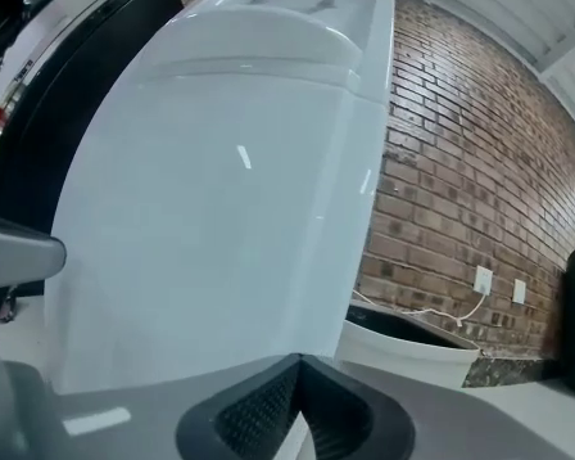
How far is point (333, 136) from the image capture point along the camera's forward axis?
119 mm

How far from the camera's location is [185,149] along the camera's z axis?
137mm

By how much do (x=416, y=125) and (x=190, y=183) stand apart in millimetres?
741

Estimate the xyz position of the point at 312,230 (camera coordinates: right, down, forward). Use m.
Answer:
(0.014, 0.000, 0.110)

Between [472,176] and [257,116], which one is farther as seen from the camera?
[472,176]

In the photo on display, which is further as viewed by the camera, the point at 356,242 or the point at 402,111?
the point at 402,111

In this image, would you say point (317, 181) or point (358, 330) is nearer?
point (317, 181)

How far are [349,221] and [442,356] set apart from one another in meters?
0.161

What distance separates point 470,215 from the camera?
48.8 cm

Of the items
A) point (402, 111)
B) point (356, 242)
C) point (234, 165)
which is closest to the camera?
point (356, 242)

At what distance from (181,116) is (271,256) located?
137 millimetres

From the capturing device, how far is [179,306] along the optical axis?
0.394 feet

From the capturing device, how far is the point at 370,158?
0.382 ft

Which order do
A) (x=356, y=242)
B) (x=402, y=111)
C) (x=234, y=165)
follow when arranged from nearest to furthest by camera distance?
(x=356, y=242) < (x=234, y=165) < (x=402, y=111)

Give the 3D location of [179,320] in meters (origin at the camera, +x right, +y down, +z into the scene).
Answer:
(-0.077, 0.061, 0.118)

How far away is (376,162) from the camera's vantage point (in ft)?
0.382

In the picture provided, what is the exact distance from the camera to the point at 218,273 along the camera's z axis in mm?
118

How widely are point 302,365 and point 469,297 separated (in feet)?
2.197

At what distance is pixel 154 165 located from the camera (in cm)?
13.7

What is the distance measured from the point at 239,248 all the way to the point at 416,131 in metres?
0.722

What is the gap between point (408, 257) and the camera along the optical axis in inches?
18.79

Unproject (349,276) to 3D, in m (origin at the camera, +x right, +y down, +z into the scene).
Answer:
(0.035, 0.026, 0.104)
